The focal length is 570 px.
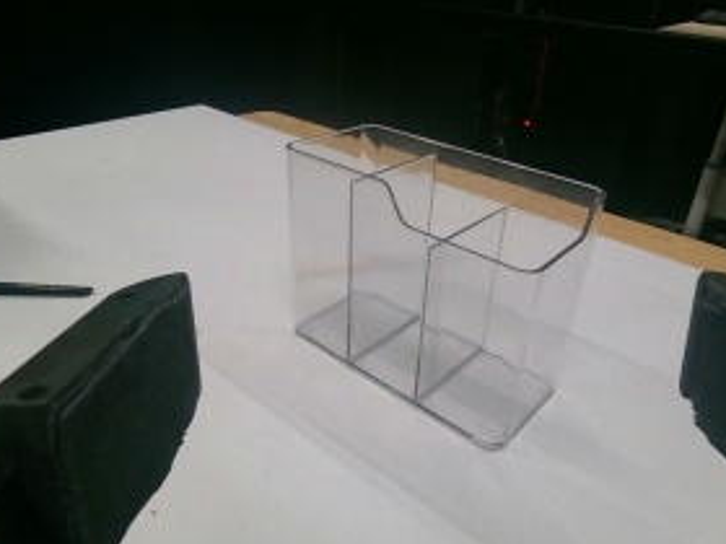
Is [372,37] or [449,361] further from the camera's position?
[372,37]

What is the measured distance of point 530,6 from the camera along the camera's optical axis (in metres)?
1.863

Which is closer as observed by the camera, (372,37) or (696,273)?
(696,273)

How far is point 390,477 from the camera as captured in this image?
222mm

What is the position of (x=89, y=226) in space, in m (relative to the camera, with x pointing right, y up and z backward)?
(-0.191, 0.032, -0.402)

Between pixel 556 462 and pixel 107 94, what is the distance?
3.838ft

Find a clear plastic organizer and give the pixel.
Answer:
(442, 283)

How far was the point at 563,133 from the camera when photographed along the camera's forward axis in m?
1.966

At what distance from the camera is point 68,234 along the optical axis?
0.391 m

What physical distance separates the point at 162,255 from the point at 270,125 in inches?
14.63

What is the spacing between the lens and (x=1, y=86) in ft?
3.276

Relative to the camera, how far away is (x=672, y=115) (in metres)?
1.811

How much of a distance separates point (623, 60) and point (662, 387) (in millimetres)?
1597

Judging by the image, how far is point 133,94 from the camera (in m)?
1.180

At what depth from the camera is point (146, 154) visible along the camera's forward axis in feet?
1.768

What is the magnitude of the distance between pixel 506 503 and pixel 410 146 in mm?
168

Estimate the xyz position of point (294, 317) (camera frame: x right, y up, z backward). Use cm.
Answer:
(-3.8, -2.5, -31.5)

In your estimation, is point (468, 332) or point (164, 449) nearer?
point (164, 449)
